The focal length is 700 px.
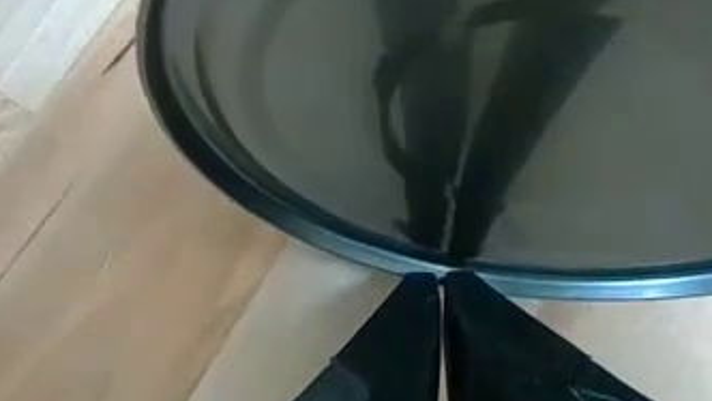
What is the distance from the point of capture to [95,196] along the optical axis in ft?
0.35

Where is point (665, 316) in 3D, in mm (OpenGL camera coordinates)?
(56, -21, -124)

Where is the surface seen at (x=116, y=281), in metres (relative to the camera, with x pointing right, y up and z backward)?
(-0.036, -0.012, -0.107)

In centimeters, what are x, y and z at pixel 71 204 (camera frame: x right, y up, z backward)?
(-4.3, -0.1, -10.6)

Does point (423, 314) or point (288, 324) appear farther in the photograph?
point (288, 324)

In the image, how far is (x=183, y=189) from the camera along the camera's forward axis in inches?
4.30

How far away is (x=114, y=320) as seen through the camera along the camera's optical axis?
4.18 inches

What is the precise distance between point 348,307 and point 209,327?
0.072ft

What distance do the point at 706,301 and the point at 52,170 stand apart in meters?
0.11

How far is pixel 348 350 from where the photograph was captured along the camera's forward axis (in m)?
0.08

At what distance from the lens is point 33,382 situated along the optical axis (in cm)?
10.3

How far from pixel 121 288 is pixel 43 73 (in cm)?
3.5

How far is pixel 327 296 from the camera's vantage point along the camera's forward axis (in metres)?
0.11

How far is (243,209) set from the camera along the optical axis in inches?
4.36

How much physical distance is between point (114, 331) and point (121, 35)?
0.150 ft

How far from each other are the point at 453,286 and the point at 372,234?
0.02m

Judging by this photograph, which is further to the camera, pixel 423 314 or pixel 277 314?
pixel 277 314

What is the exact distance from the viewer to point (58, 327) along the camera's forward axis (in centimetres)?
10.5

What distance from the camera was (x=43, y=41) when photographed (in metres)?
0.11

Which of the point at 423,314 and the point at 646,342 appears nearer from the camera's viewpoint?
the point at 423,314
